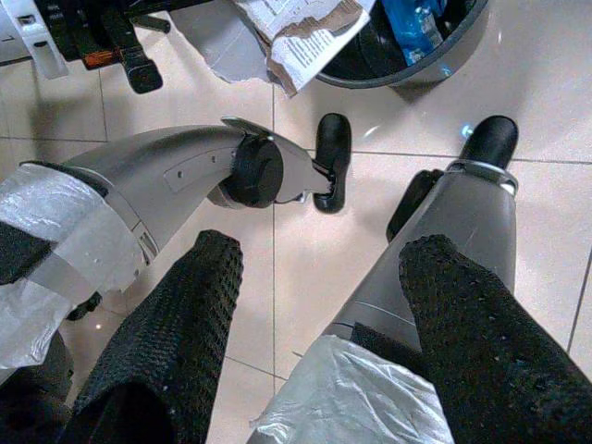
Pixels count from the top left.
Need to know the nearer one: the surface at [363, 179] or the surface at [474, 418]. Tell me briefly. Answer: Should be the surface at [474, 418].
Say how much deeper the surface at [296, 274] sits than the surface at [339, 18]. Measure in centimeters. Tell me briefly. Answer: Roughly 55.6 centimeters farther from the camera.
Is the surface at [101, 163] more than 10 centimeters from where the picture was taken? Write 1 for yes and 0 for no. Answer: 1
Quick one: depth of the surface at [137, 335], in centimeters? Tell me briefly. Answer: 6.4 centimeters or so.
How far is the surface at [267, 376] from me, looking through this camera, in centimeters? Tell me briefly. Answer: I'd estimate 91.3 centimeters.
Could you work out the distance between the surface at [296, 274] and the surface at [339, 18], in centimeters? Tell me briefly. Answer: Around 60.8 centimeters.
